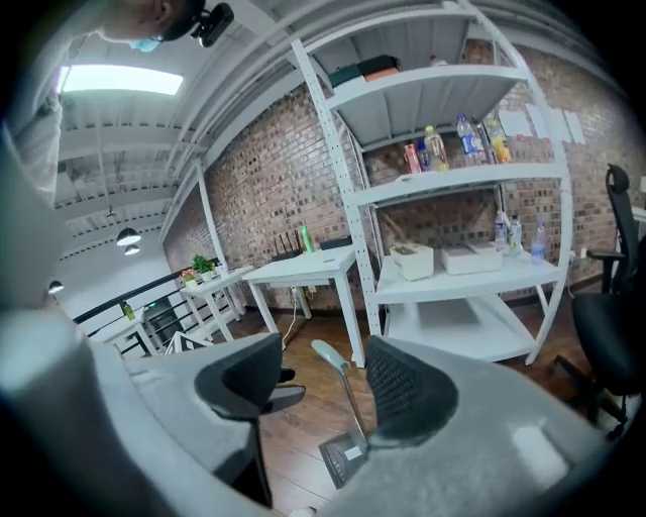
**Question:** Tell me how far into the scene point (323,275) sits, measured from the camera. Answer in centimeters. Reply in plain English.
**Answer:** The range from the camera to point (323,275) is 76.1 centimeters.

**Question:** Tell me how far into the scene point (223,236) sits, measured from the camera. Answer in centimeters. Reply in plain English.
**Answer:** The range from the camera to point (223,236) is 197.4 centimeters.

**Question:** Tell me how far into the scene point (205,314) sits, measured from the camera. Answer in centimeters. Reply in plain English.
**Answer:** The range from the camera to point (205,314) is 176.1 centimeters.

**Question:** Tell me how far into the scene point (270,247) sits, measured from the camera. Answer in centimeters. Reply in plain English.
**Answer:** The range from the camera to point (270,247) is 163.6 centimeters.

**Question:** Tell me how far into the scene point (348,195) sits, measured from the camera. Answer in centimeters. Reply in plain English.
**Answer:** The range from the camera to point (348,195) is 53.9 centimeters.

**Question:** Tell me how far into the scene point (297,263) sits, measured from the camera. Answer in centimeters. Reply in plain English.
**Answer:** The range from the camera to point (297,263) is 103.0 centimeters.

